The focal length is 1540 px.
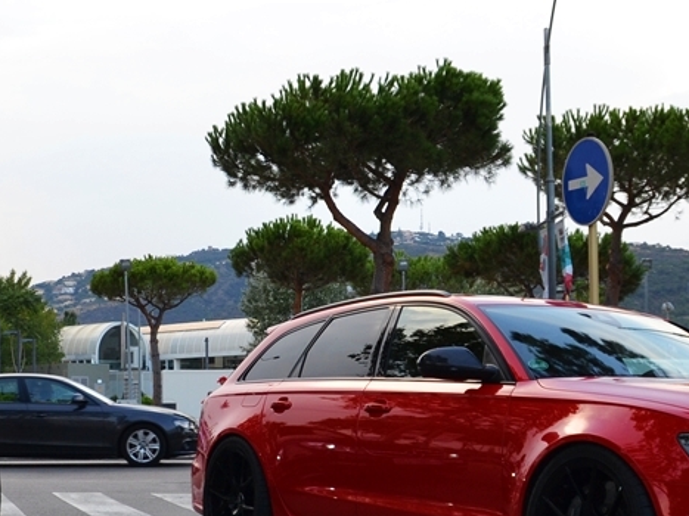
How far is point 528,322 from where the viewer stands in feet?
26.2

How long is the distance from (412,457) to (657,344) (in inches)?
54.4

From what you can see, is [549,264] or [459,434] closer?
[459,434]

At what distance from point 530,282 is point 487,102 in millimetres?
19109

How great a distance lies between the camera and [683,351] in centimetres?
802

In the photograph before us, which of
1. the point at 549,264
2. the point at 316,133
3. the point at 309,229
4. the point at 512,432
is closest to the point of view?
the point at 512,432

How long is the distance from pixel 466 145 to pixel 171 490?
84.6ft

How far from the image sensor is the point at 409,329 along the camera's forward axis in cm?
835

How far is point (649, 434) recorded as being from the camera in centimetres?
655

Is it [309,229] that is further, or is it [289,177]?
[309,229]

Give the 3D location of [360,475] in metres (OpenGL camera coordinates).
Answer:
(0.09, -1.14, -8.11)

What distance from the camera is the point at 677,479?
252 inches

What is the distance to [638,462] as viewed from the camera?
6523 mm

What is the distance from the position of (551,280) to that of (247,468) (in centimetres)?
1229

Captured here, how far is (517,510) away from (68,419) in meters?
16.9

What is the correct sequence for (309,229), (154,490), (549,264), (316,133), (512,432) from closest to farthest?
(512,432)
(154,490)
(549,264)
(316,133)
(309,229)

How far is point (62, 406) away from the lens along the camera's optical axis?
915 inches

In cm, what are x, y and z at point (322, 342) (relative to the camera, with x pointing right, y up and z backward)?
(-13, -49, -900)

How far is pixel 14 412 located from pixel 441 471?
16.5 m

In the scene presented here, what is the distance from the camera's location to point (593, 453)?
6.74 meters

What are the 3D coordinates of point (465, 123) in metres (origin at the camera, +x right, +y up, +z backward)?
(3.14, 3.53, -41.65)

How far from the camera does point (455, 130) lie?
136 ft

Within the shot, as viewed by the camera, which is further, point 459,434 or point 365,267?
point 365,267
